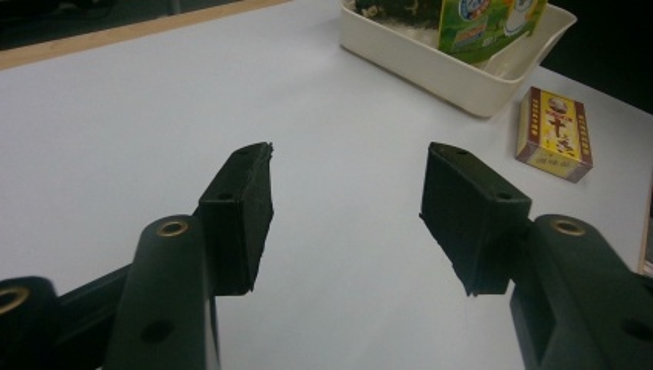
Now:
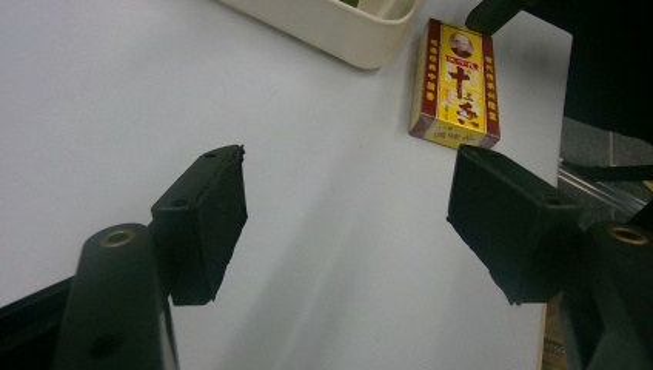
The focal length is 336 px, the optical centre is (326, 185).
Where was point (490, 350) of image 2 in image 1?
hidden
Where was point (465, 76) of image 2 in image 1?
[562, 124]
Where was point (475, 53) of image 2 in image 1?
[569, 111]
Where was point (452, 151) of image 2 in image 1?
[549, 176]
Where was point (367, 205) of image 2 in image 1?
hidden
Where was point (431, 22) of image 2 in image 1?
[533, 89]
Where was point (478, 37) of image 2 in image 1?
[571, 102]
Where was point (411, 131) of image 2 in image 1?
[518, 156]
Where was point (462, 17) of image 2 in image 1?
[556, 93]
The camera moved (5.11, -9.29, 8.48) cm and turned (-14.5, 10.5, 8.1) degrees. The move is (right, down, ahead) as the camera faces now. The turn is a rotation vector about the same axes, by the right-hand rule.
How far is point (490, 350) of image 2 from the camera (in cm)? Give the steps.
In image 1: hidden, so can't triangulate
Depth by eye ≈ 17.8 cm
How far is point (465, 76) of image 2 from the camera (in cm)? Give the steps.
In image 1: (562, 124)
Lens distortion: small
Without the rotation = (562, 124) rotated by (14.5, -10.5, -8.1) degrees = (480, 12)
Parallax in y = 12 − 76 = -64 px
Pixels from centre = 12 − 185 = -173 px
Depth = (focal length × move down − pixels from centre × move ahead) ÷ parallax = (336 × (-9.29) − (-173) × 8.48) ÷ (-64) = (-3121.44 − (-1467.04)) ÷ (-64) = -1654.4 ÷ (-64) = 25.9 cm
